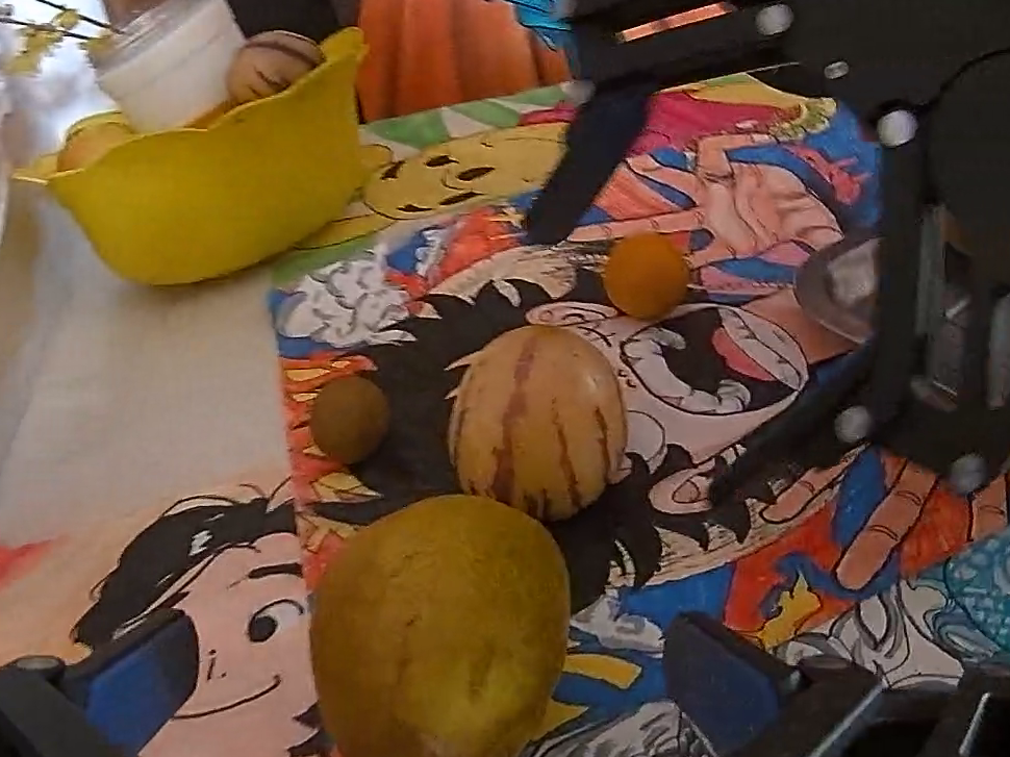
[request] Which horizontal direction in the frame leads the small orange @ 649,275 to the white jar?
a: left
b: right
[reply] a
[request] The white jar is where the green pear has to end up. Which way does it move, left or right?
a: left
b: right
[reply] a
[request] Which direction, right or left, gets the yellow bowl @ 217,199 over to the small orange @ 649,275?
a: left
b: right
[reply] b
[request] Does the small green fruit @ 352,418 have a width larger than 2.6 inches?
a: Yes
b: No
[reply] b
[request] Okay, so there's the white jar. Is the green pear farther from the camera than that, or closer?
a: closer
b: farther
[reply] a
